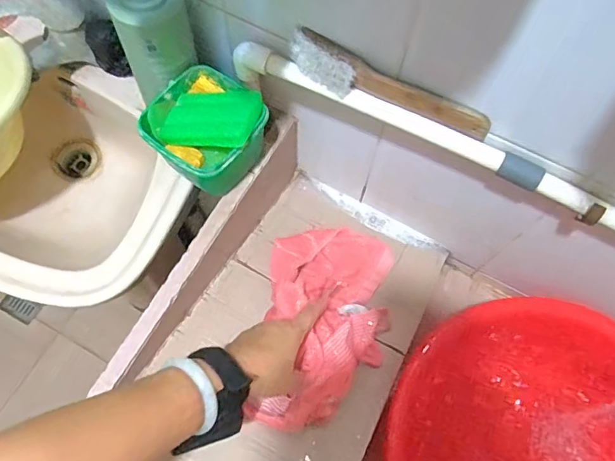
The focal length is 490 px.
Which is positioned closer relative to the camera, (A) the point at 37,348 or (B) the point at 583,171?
(B) the point at 583,171

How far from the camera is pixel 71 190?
2.388 ft

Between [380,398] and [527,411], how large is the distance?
0.193 m

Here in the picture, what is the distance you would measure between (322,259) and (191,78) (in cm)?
28.5

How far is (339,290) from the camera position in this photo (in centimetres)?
64.1

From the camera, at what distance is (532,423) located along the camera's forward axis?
610 mm

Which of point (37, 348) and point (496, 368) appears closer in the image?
point (496, 368)

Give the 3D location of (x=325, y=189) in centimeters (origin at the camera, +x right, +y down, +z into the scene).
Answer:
(2.7, -6.3, 74.9)

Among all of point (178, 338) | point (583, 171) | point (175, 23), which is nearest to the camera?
point (583, 171)

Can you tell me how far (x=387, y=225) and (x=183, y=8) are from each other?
398 millimetres

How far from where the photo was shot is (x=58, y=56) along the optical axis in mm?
629

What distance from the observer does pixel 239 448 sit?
512 mm

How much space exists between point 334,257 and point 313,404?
211mm

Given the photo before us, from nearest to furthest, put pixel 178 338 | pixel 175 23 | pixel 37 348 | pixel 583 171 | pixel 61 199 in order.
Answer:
pixel 583 171 < pixel 175 23 < pixel 178 338 < pixel 61 199 < pixel 37 348

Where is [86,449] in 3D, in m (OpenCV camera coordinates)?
(-0.134, 0.133, 0.298)

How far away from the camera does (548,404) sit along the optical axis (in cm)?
61.7

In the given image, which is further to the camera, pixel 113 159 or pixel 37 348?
pixel 37 348

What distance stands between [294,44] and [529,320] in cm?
46.1

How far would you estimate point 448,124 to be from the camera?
46.1cm

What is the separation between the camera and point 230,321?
23.93 inches

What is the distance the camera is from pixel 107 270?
21.99 inches

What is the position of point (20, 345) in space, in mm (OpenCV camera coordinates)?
(-749, 300, 1282)

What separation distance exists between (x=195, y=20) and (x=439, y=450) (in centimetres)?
57.6
